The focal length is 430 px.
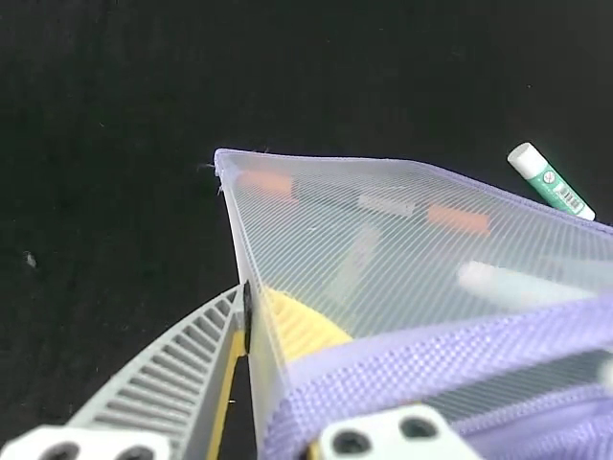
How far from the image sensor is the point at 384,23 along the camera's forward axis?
327mm

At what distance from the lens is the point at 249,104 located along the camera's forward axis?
0.304 meters

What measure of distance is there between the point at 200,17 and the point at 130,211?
0.451 feet

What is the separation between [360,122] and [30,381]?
11.07 inches

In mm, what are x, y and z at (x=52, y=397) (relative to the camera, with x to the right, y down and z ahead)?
(-162, 107, 276)

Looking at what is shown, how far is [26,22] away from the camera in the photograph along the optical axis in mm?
267

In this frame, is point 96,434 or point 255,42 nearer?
point 96,434

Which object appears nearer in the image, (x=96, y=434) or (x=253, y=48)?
(x=96, y=434)

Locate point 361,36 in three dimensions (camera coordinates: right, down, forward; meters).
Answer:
(0.041, -0.143, 0.323)

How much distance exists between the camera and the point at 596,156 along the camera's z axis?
378 millimetres

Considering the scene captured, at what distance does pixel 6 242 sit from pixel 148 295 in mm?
90

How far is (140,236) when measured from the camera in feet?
0.943

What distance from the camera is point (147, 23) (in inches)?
11.18

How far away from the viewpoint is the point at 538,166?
33.9cm

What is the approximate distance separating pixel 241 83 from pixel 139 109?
0.231ft

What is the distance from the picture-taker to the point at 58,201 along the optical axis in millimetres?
273

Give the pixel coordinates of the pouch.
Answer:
(402,249)

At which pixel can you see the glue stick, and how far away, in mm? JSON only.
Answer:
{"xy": [548, 181], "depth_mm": 339}

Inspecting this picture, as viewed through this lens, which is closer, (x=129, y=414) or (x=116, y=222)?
(x=129, y=414)
